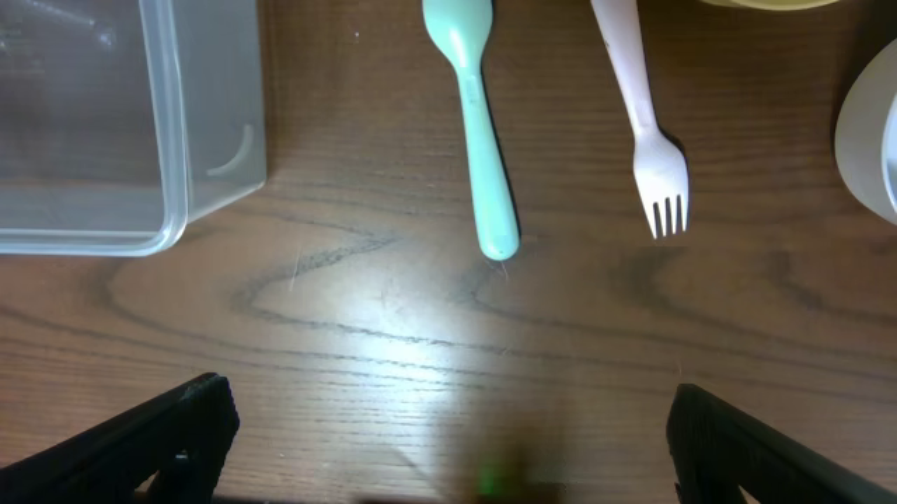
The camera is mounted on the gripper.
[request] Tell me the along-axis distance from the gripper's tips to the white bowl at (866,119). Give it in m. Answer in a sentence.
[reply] Along the tool axis, the white bowl at (866,119) sits beyond the tool tip by 0.134 metres.
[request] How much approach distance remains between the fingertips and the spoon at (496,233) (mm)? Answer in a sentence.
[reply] The forward distance from the fingertips along the gripper's axis to the spoon at (496,233) is 161 millimetres.
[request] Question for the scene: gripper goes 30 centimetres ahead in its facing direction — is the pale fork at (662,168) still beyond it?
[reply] no
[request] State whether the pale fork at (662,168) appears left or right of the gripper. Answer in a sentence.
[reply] Compared with the jaws, the pale fork at (662,168) is off to the right.
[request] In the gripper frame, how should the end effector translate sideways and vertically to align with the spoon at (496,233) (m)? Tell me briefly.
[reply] It's 0.028 metres right and 0.025 metres down.
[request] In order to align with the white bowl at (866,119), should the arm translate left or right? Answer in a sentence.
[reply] To grasp the white bowl at (866,119), the jaws have to slide right.
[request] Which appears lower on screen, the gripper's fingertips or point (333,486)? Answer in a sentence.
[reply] Point (333,486) is lower in the photo.
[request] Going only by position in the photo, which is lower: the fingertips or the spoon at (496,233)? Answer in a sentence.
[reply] In the photo, the fingertips appear lower than the spoon at (496,233).
